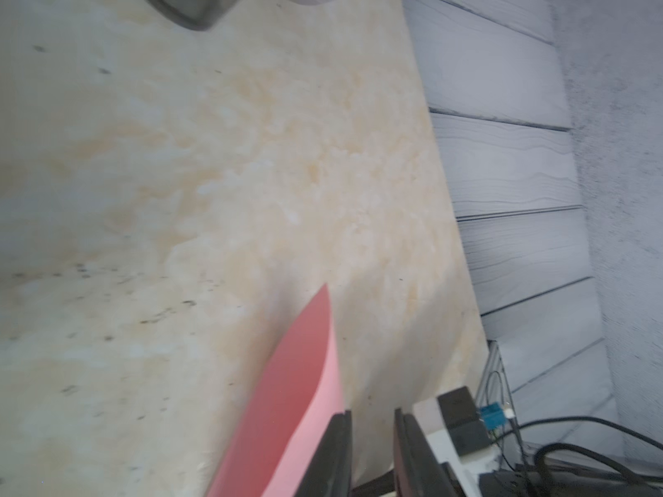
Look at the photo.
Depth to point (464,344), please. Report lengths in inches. Around 19.1 inches.
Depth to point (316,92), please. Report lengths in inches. Around 11.5 inches.
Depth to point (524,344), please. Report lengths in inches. Around 22.9 inches.
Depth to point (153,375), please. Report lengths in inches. Around 6.3 inches.
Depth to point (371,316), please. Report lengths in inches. Around 11.9 inches.
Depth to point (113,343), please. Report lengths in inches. Around 6.0 inches.
